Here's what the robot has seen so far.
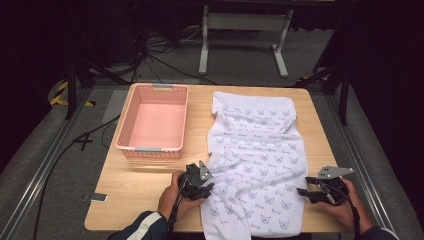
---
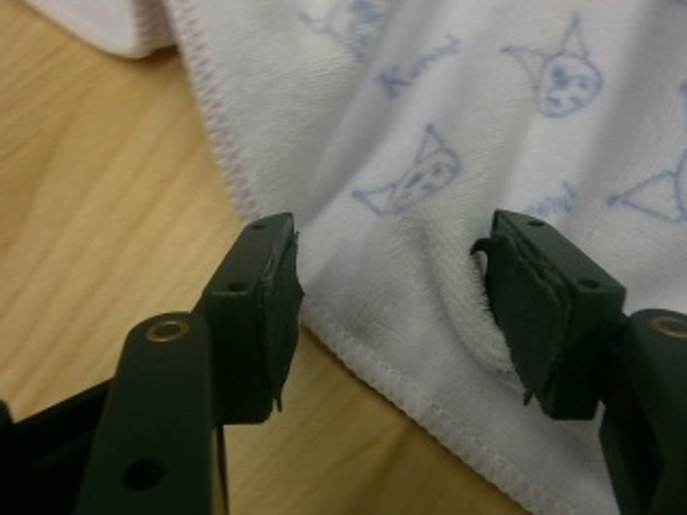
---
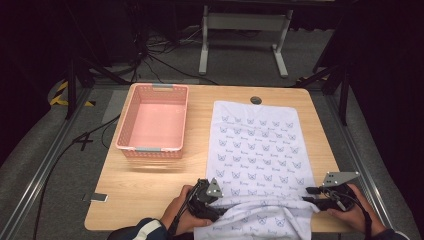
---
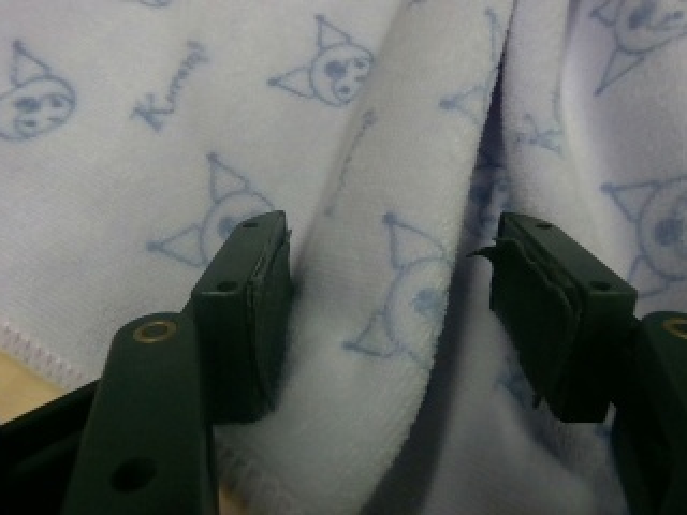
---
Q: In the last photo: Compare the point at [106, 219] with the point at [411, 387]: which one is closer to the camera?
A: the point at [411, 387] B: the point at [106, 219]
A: A: the point at [411, 387]
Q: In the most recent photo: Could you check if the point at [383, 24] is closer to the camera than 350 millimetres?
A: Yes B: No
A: A: Yes
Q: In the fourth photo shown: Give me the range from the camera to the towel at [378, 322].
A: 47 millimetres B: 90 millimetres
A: B: 90 millimetres
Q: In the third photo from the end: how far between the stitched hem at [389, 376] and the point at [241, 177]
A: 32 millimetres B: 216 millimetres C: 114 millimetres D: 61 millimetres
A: D: 61 millimetres
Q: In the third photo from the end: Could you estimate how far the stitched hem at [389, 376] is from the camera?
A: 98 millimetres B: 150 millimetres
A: A: 98 millimetres
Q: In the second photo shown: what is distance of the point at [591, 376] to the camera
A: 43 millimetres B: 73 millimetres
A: B: 73 millimetres
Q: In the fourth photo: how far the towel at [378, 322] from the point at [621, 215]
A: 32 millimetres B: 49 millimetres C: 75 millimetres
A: C: 75 millimetres
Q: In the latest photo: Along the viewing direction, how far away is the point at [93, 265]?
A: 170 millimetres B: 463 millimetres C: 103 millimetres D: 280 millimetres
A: C: 103 millimetres
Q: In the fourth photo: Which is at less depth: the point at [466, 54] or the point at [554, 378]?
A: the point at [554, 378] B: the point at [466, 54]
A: A: the point at [554, 378]
